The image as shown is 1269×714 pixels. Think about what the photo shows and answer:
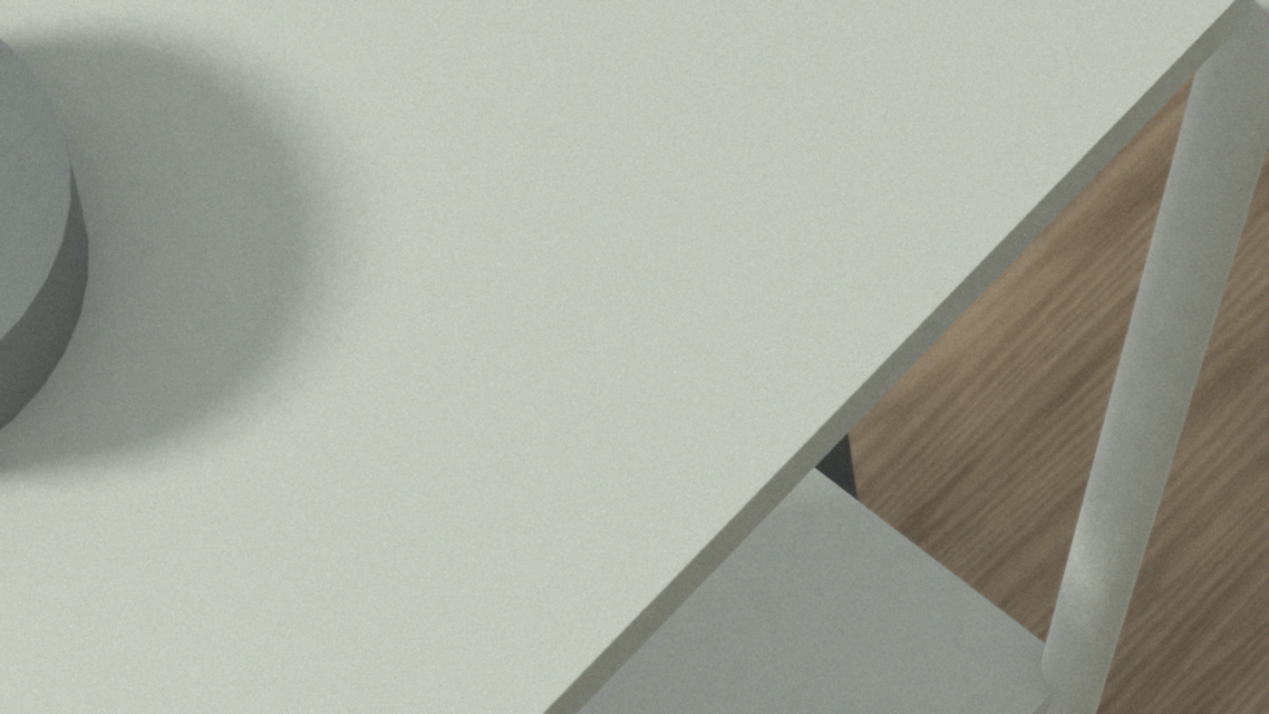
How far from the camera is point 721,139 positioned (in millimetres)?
494

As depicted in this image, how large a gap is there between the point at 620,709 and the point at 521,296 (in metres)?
0.249

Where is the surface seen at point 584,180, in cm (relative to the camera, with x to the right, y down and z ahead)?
(-0.7, -2.4, 49.1)

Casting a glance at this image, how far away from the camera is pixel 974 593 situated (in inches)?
28.76

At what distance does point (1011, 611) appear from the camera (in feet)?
4.205

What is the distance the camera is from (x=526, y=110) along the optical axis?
0.496 meters

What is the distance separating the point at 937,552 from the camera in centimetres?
129.3

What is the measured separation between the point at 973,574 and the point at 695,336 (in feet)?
2.699

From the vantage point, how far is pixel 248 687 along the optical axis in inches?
17.80

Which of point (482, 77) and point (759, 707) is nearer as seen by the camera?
point (482, 77)

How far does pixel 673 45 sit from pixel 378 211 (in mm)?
49

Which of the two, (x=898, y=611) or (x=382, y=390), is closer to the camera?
(x=382, y=390)

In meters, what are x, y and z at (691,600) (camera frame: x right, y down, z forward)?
(0.012, 0.050, 0.729)

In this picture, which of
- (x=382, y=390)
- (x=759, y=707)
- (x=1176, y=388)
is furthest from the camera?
(x=759, y=707)

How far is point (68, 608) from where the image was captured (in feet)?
1.501

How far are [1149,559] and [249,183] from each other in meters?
0.844

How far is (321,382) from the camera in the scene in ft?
1.556

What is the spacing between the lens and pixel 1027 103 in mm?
498

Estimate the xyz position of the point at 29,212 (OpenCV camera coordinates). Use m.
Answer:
(-0.080, -0.019, 0.465)

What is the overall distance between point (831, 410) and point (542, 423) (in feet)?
0.127

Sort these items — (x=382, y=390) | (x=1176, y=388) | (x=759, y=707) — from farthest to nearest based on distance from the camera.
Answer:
(x=759, y=707)
(x=1176, y=388)
(x=382, y=390)

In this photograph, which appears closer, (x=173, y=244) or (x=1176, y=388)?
(x=173, y=244)

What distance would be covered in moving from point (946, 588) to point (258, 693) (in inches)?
11.86
